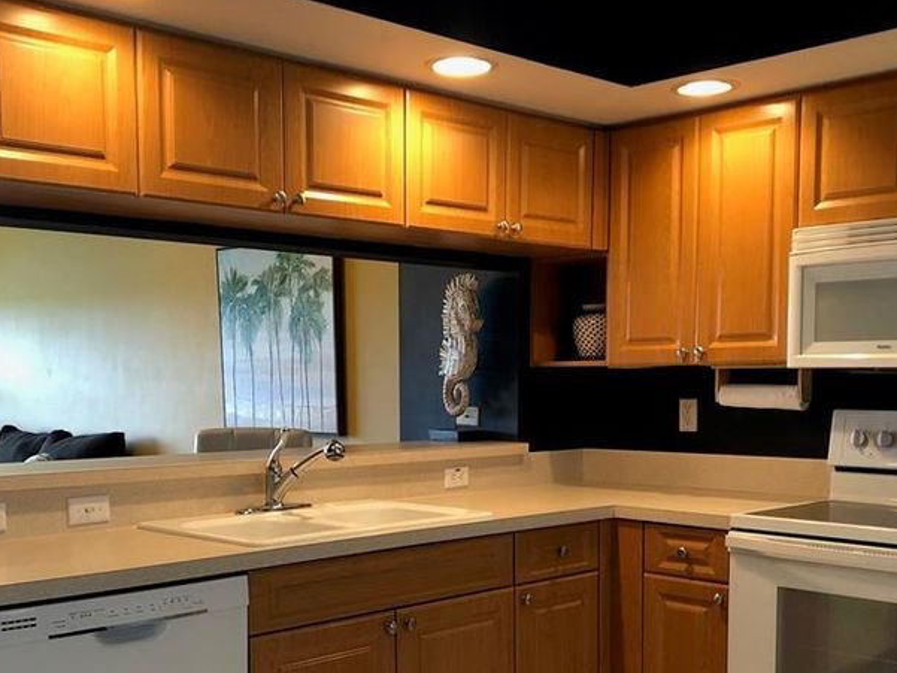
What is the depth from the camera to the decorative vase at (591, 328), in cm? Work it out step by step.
Edges: (589, 303), (588, 361)
Physical span parallel to the image plane ≈ 19.8 cm
Span in pixels = sqrt((589 - 588)^2 + (361 - 303)^2) = 58 px
Focal length ≈ 1110 px
Distance = focal length * physical span / span in pixels = 1110 * 19.8 / 58 = 378.9 cm
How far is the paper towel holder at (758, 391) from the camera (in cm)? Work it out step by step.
Edges: (714, 390), (812, 391)
Physical span parallel to the image plane ≈ 30.6 cm
Span in pixels = sqrt((812 - 714)^2 + (391 - 390)^2) = 98 px
Distance = focal length * physical span / span in pixels = 1110 * 30.6 / 98 = 346.6 cm
